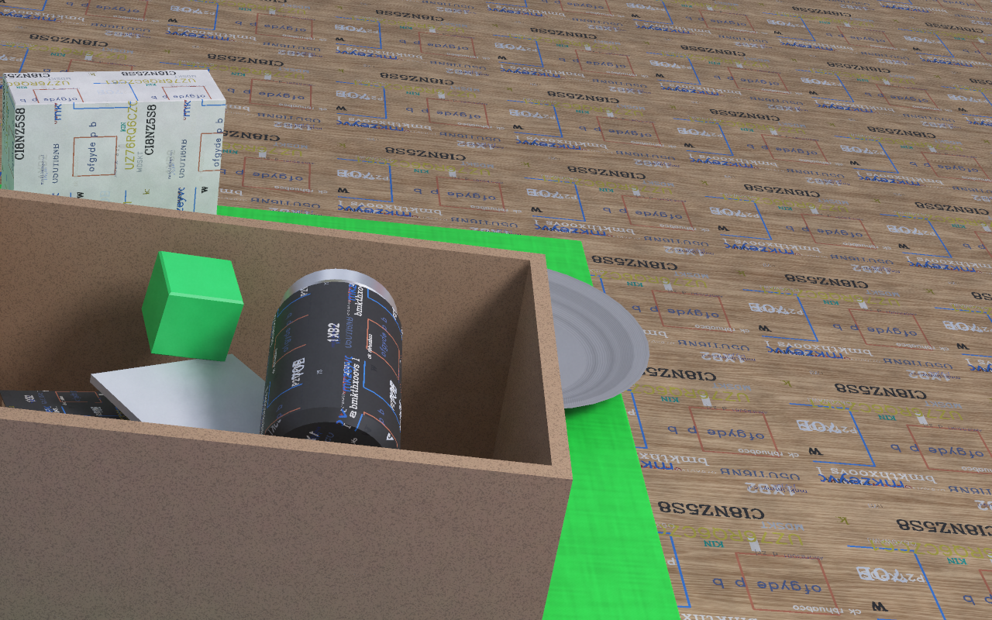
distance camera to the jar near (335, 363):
1.01 metres
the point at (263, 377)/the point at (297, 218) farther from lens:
the point at (297, 218)
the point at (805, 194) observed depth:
3.48 metres
